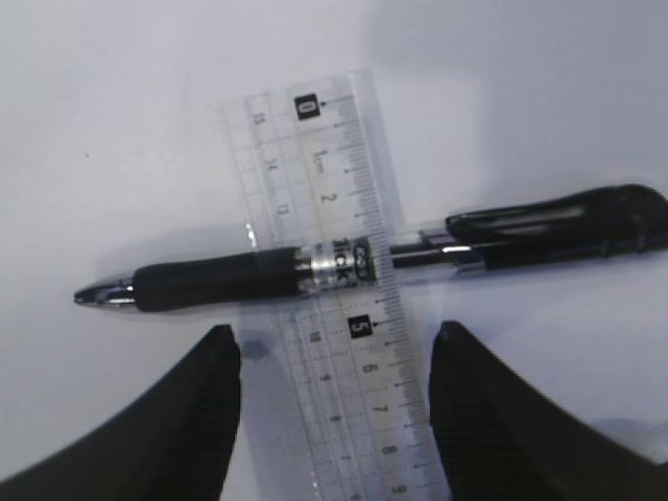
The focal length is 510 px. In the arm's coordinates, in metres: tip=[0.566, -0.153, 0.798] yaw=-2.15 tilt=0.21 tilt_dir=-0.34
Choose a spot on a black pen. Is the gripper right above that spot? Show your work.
Black pen: at (344, 262)
Going straight down, the gripper lands at: (330, 337)
Offset right in the image: about 0.003 m
Offset up in the image: about 0.020 m
Image right, in the arm's axes = (cos(yaw), sin(yaw)) = (cos(-2.15), sin(-2.15)) = (-0.547, -0.837)
Image up, in the arm's axes = (-sin(yaw), cos(yaw)) = (0.837, -0.547)
Move = offset right * image right + offset up * image up = 0.003 * (-0.547, -0.837) + 0.020 * (0.837, -0.547) = (0.015, -0.013) m
Target = tip + move = (0.566, -0.153) + (0.015, -0.013) = (0.581, -0.166) m
Distance to move = sqrt(0.015^2 + (-0.013)^2) = 0.01985 m
Lined up (within 0.02 m)? 0.01985 < 0.02, so yes
